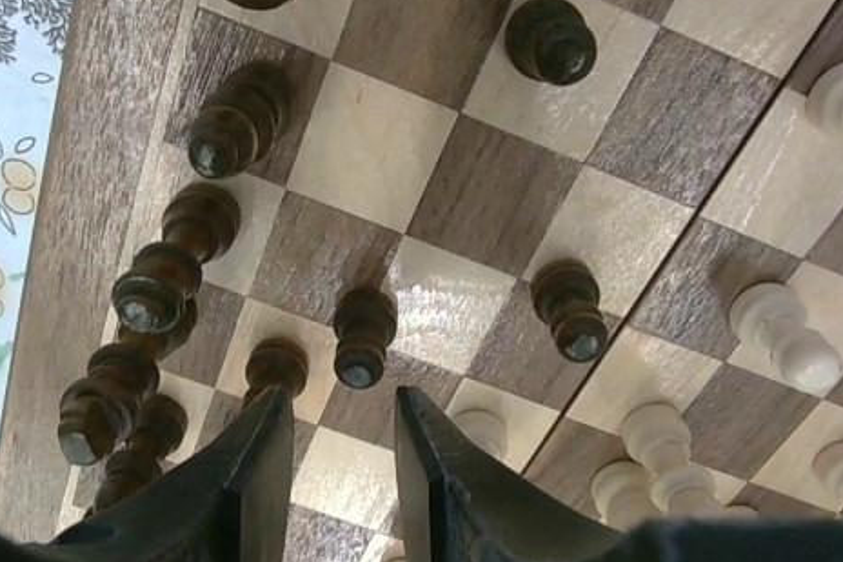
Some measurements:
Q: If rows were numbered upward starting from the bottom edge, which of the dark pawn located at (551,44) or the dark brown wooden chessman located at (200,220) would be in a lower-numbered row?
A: The dark brown wooden chessman
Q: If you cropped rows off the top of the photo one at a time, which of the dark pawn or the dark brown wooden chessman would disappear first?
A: The dark pawn
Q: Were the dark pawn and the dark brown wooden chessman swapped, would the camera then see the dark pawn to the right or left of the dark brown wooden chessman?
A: Left
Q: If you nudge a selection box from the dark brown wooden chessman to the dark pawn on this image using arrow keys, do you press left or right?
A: Right
